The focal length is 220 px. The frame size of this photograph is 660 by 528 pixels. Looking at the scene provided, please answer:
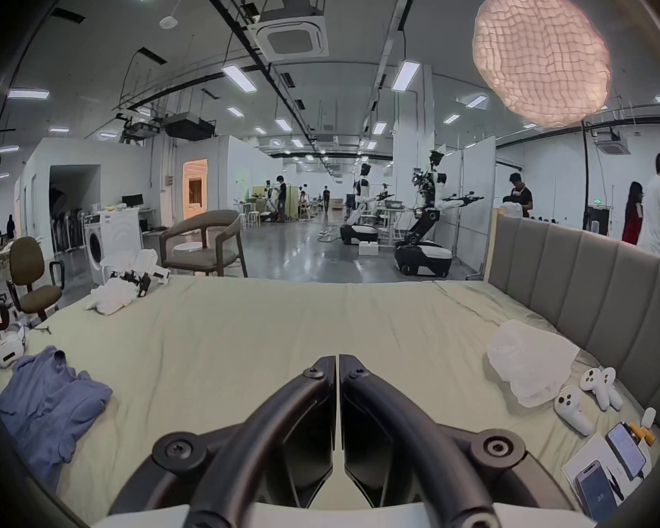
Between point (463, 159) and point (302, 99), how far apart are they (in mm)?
6156

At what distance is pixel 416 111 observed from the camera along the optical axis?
487.4 cm

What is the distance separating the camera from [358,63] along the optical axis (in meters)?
4.536

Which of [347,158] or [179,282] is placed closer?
[179,282]

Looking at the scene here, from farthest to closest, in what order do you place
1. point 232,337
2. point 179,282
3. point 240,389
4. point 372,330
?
point 179,282 > point 372,330 > point 232,337 > point 240,389

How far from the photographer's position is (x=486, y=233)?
2.233 metres

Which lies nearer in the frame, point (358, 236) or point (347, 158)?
point (358, 236)

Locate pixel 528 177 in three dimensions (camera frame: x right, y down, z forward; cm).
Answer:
(713.0, -313.1, 551.3)

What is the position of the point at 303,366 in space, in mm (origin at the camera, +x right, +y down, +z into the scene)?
(-61, 231, 470)

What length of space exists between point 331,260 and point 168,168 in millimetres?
6899

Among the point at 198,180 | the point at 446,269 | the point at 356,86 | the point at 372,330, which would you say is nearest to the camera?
the point at 372,330

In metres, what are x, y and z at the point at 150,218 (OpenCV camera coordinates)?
(-6.015, -1.478, 5.824)

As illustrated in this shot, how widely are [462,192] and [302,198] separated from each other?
5452mm

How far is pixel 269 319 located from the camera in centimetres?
66.6

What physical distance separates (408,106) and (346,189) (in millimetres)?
3486

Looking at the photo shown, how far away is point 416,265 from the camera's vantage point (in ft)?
8.019

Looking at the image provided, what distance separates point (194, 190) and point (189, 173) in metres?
0.653

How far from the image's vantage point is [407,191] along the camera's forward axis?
548.6 centimetres

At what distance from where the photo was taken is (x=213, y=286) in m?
0.903

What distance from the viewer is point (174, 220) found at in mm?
6543

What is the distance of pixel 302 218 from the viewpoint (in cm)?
754.7

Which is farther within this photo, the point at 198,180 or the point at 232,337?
the point at 198,180

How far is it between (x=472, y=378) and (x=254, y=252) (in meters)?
3.738
